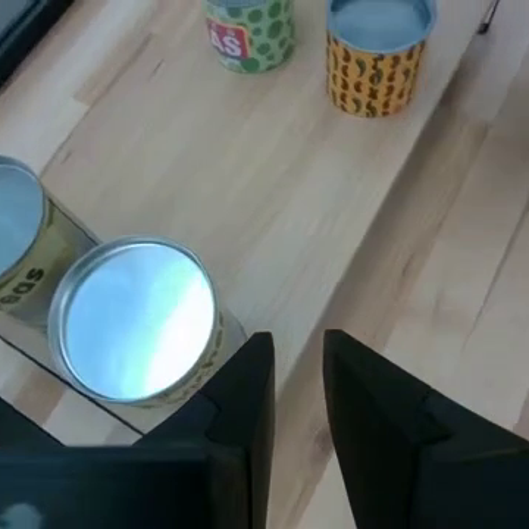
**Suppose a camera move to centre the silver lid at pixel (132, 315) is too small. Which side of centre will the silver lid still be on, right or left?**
left

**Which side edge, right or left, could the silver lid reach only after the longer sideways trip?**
right

